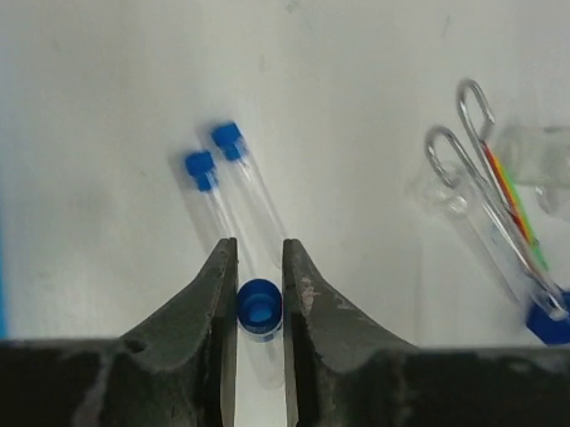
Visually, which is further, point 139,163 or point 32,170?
point 139,163

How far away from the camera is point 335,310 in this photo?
0.093 meters

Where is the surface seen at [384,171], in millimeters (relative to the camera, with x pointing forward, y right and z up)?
(309, 62, 27)

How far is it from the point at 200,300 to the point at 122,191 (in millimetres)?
125

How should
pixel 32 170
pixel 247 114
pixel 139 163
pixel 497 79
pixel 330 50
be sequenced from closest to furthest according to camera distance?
pixel 32 170 < pixel 139 163 < pixel 247 114 < pixel 330 50 < pixel 497 79

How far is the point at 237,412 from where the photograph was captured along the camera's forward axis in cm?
25.6

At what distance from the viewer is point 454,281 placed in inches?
14.45

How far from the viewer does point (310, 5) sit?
10.23 inches

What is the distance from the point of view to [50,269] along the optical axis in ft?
0.633

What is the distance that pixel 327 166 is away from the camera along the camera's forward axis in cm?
27.9

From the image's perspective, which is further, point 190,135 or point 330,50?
point 330,50

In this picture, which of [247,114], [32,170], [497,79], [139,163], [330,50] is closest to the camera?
[32,170]

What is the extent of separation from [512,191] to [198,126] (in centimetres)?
27.6

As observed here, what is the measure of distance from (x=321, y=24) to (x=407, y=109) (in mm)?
86

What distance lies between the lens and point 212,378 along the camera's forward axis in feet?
0.211

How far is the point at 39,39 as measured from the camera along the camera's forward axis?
18.1 cm

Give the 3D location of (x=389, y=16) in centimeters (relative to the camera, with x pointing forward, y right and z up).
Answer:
(29.9, 6.5, 12.2)

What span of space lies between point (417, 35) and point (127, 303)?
24.2cm

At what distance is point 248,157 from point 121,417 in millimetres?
212

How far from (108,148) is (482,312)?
31.7 cm

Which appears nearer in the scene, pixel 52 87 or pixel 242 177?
pixel 52 87

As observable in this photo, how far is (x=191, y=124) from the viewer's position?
0.224 meters

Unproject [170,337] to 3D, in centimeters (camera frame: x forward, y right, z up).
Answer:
(8.0, -1.8, -2.0)
